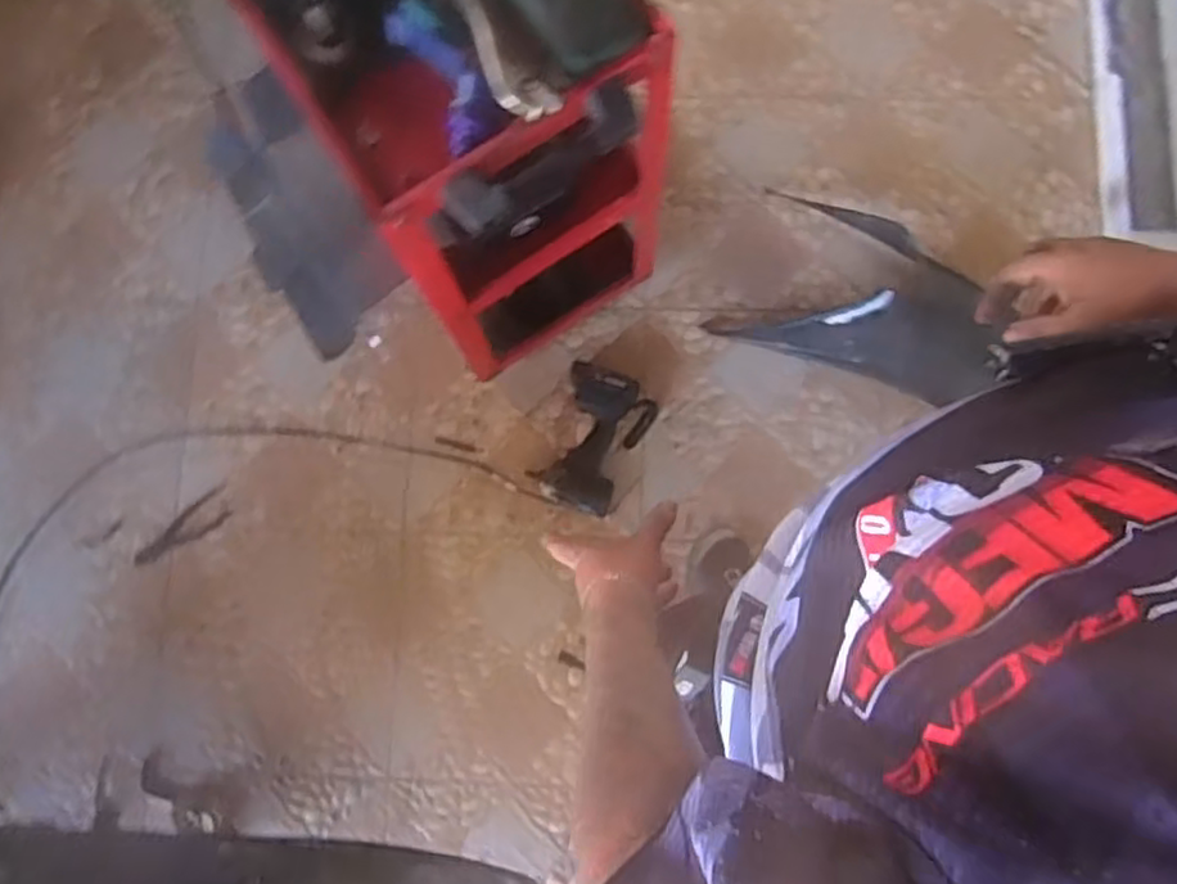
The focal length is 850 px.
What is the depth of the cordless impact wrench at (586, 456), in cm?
144.3
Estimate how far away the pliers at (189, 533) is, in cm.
150.4
